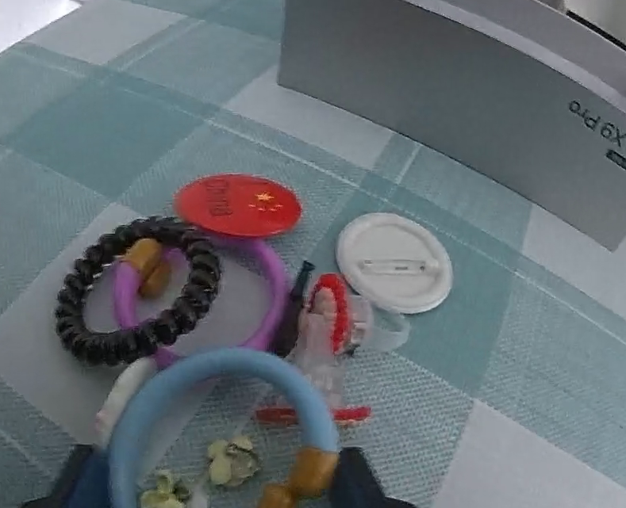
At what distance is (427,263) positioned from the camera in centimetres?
17.1

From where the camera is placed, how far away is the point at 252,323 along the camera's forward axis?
14.8cm

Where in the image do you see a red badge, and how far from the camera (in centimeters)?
(240,208), 16.3 centimeters

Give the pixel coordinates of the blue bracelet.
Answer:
(216, 367)

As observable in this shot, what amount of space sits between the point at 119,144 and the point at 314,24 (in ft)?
0.326

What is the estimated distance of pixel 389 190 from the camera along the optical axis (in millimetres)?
197

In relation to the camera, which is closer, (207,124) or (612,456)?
(612,456)

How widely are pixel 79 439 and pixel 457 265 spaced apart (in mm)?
141

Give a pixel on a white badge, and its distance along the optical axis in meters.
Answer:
(394, 267), 0.168 meters

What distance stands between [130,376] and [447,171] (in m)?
0.160

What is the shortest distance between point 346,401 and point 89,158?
136 mm

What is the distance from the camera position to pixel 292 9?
0.651ft

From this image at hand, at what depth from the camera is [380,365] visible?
0.481 feet

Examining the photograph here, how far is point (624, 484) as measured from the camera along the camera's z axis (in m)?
0.133

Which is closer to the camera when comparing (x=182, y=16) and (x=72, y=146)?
(x=72, y=146)

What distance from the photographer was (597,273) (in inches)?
7.61

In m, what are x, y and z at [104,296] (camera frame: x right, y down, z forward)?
(-0.065, 0.012, 0.144)

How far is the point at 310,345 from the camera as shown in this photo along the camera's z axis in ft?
0.421

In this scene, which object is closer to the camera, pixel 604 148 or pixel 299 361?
pixel 299 361

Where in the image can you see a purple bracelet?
(267,287)

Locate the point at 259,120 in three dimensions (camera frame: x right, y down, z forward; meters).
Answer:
(-0.022, -0.060, 0.212)
